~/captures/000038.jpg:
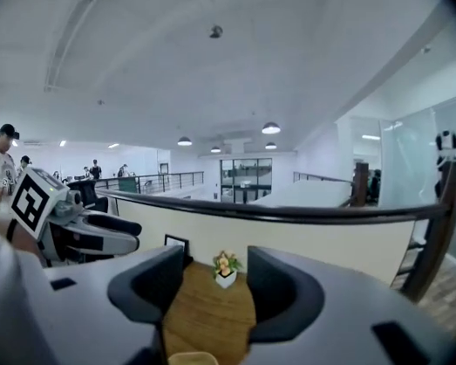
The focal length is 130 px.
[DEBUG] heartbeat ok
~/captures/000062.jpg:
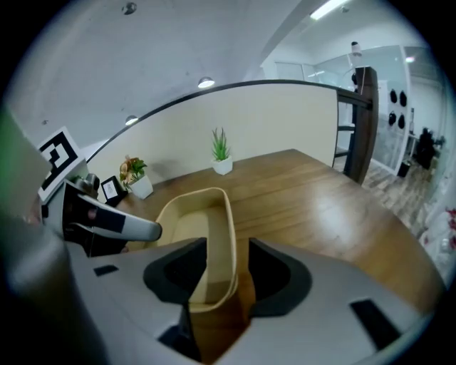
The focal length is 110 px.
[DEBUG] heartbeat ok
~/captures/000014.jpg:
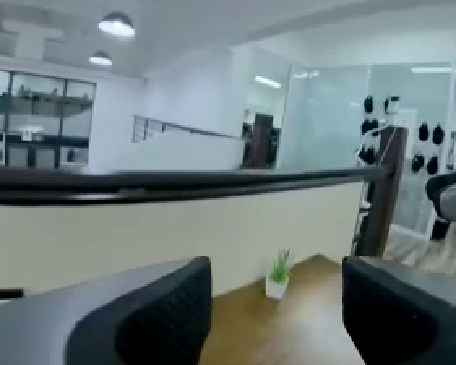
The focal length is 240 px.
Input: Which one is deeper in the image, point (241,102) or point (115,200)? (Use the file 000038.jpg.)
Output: point (241,102)
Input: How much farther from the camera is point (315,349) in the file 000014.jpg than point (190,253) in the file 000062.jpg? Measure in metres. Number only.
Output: 0.38
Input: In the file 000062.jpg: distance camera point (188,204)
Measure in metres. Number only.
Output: 0.20
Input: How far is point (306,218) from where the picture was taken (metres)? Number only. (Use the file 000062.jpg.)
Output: 0.14
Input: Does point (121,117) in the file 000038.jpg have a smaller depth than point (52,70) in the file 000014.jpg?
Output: yes
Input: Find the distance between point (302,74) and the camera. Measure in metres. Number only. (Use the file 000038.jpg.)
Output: 2.47
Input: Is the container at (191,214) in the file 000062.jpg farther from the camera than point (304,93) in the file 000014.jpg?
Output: no
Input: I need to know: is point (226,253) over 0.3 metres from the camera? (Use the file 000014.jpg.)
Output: yes
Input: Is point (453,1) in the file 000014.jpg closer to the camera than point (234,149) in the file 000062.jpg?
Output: no
